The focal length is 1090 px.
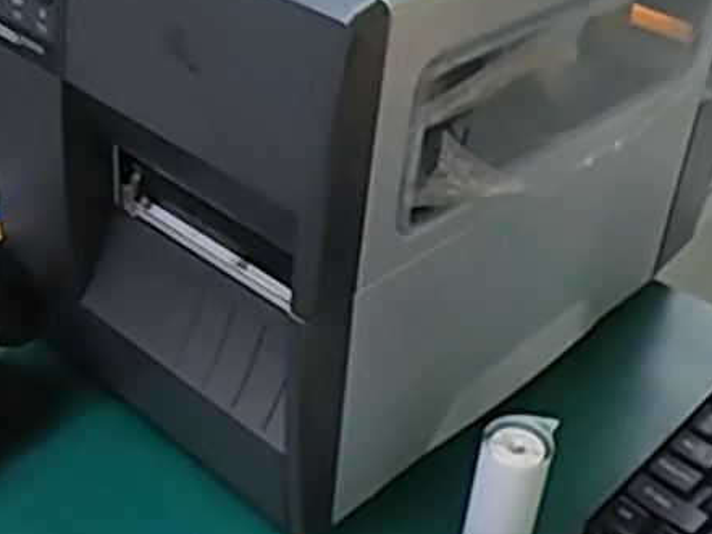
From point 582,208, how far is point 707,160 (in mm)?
193

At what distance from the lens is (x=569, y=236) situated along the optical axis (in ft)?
2.028

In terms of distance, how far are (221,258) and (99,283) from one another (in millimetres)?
105

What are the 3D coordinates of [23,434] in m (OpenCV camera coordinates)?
(-0.194, 0.098, 0.633)

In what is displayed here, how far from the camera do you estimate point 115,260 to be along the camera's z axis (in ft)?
2.022

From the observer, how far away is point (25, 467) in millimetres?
619

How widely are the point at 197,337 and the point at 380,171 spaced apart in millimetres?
172

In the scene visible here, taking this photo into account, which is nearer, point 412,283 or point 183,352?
point 412,283

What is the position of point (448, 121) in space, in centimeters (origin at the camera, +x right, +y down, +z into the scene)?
(3.7, -5.8, 44.0)

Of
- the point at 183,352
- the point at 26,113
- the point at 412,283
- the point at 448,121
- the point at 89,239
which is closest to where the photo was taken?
the point at 448,121

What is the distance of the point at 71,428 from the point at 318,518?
0.176 m

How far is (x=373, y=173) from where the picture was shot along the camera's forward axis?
1.399 feet

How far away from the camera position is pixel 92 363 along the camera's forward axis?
2.252 ft

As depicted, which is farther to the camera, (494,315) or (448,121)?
(494,315)

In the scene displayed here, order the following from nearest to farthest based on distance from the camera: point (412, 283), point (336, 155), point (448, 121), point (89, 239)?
point (336, 155), point (448, 121), point (412, 283), point (89, 239)

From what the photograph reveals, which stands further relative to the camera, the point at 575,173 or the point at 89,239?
the point at 89,239

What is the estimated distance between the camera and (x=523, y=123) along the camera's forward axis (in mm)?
674

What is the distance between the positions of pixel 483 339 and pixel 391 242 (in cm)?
15.0

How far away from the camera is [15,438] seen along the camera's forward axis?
0.633m

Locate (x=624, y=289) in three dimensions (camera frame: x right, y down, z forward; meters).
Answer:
(0.183, 0.015, 0.758)

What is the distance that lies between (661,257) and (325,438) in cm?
36.9

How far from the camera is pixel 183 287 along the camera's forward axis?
1.866 ft

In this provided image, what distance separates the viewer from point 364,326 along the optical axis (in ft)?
1.607
